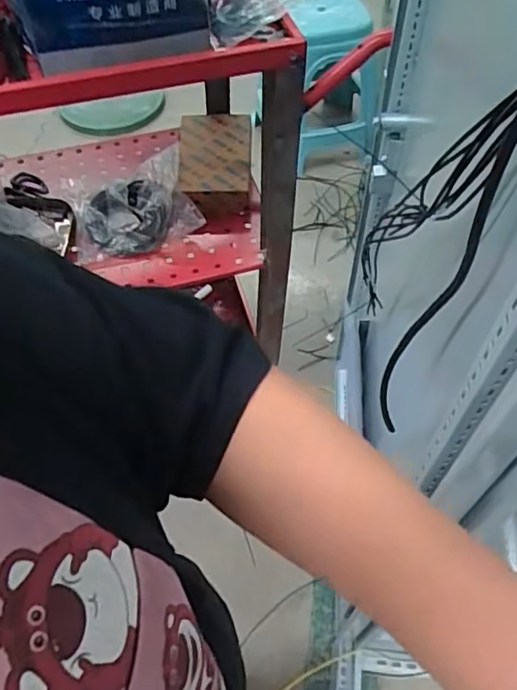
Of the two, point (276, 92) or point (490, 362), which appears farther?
point (276, 92)

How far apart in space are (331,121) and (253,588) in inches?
54.36

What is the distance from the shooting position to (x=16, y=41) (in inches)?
27.43

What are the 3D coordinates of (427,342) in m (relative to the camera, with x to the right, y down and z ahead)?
(0.142, -0.002, 0.491)

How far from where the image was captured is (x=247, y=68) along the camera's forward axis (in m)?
0.682

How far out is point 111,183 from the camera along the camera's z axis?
3.349ft

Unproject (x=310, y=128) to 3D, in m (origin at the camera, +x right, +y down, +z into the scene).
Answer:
(0.167, -0.688, 1.853)

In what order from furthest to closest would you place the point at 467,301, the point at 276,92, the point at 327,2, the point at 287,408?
1. the point at 327,2
2. the point at 276,92
3. the point at 467,301
4. the point at 287,408

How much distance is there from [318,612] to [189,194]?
34.51 inches

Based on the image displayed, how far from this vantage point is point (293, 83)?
0.731m

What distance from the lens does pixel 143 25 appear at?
625 millimetres

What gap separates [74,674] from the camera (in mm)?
181

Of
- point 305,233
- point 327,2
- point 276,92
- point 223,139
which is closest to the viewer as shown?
point 276,92

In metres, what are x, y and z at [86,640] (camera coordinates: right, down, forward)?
(-0.053, 0.091, 0.186)

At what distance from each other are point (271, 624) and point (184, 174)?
2.964 feet

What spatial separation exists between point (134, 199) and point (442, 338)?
27.20 inches

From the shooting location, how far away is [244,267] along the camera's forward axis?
99.2 centimetres

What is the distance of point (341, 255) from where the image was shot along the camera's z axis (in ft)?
5.672

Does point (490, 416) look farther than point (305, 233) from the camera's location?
No

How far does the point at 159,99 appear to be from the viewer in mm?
1839

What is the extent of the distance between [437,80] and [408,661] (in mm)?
1046

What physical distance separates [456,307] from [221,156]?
688 millimetres

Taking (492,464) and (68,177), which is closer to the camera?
(492,464)
